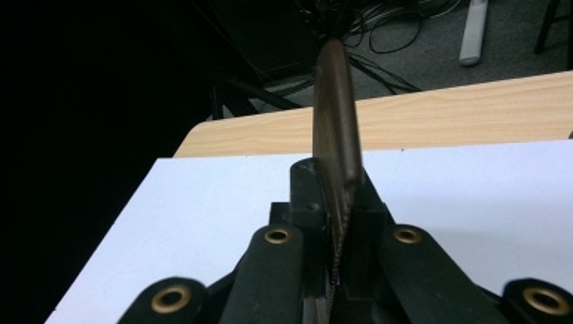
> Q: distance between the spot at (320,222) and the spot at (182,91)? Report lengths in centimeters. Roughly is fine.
153 centimeters
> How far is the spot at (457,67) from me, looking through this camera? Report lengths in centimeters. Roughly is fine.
122 centimeters
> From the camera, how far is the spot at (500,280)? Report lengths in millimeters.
196 millimeters
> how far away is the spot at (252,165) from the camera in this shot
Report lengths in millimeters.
400 millimeters
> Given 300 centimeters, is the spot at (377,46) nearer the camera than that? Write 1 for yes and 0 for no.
1
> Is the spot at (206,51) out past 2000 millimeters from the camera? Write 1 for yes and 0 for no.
0
